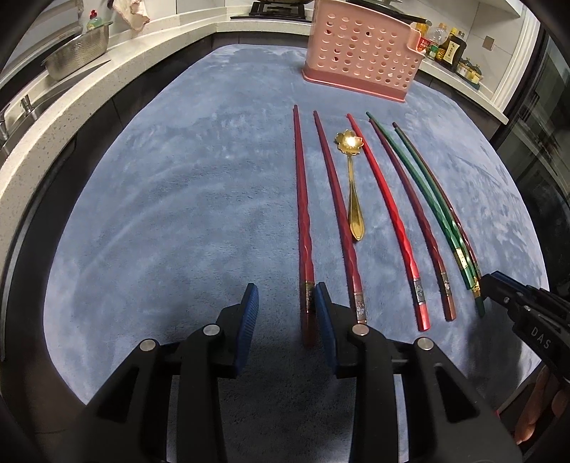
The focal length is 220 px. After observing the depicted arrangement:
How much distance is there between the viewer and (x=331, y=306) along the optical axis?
0.092 metres

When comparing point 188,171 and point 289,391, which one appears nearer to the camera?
point 289,391

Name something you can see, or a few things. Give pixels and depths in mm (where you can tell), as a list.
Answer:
- steel colander (78, 53)
- blue mat (178, 196): 155 mm
- holder (360, 53): 229 mm
- gold flower-bowl spoon (351, 171): 187 mm
- white counter (53, 118)

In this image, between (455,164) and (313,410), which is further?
(455,164)

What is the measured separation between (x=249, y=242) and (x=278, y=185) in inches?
2.09

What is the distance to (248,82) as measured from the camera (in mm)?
261

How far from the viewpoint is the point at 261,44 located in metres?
0.528

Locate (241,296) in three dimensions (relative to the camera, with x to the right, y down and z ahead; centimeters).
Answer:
(-2.7, 3.9, 12.6)

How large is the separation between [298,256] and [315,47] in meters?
0.300

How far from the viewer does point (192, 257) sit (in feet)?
0.440

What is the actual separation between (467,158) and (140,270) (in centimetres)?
43.7

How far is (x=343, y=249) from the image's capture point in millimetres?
148

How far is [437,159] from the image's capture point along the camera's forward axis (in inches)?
8.84

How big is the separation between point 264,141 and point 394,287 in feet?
0.552

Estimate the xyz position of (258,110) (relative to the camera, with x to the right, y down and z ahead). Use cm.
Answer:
(-3.0, -13.8, 22.2)

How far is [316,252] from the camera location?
146mm

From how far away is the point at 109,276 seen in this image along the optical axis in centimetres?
11.8

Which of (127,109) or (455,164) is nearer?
(455,164)
